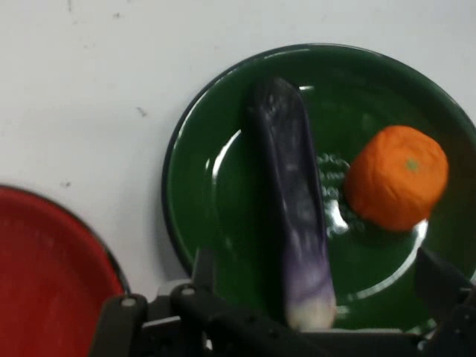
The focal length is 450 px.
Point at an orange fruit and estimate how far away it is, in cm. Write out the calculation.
Pixel: (397, 178)
Edges: (374, 222), (420, 132)
Size in pixels = √((420 - 374)² + (222 - 132)²) = 101 px
True size ≈ 6.5 cm
Distance = focal length × true size / size in pixels = 450 × 6.5 / 101 = 29.0 cm
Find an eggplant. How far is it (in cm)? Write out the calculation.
Pixel: (280, 120)
Edges: (276, 207), (322, 199)
Size in pixels = √((322 - 276)² + (207 - 199)²) = 47 px
True size ≈ 3.0 cm
Distance = focal length × true size / size in pixels = 450 × 3.0 / 47 = 28.7 cm
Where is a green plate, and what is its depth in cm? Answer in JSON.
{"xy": [358, 91], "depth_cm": 34.3}
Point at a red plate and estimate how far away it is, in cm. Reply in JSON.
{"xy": [58, 273], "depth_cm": 29.7}
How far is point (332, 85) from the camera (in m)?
0.345
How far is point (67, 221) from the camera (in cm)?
28.7
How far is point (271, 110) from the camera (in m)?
0.310
